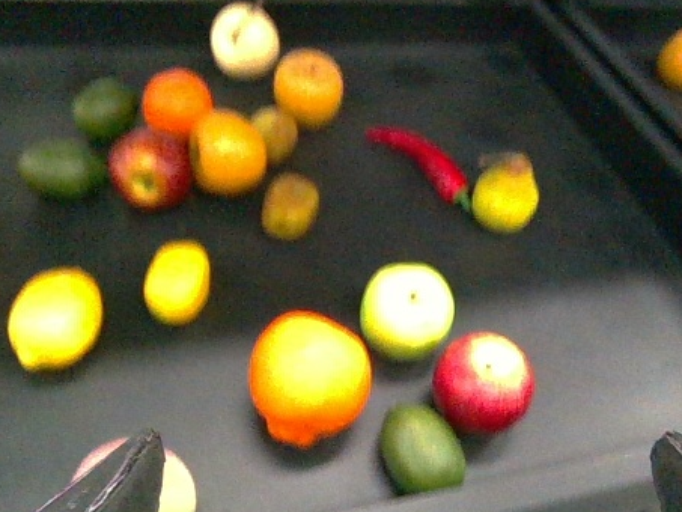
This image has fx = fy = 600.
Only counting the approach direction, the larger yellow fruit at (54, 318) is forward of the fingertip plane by 33.1 cm.
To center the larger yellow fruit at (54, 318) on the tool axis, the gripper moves 24.5 cm left and 16.6 cm down.
